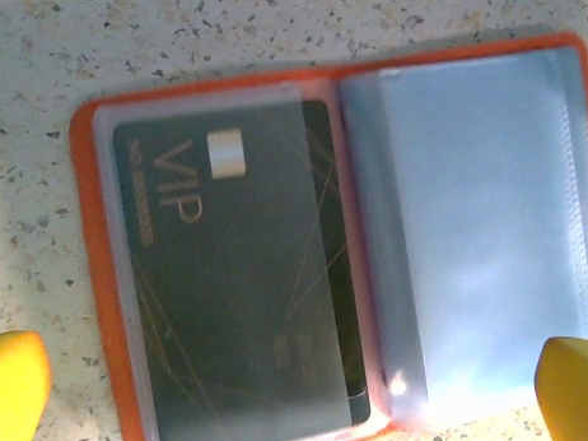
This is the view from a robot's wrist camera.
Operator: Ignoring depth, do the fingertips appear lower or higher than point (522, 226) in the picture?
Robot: Lower
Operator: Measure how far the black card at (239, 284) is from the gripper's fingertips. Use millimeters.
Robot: About 33 mm
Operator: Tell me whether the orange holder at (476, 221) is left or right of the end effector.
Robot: Right
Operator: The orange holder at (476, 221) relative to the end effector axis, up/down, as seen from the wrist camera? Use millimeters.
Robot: 2 mm up
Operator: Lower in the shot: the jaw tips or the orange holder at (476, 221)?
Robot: The jaw tips
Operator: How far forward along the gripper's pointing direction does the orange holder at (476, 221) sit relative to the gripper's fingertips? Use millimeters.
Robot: About 49 mm
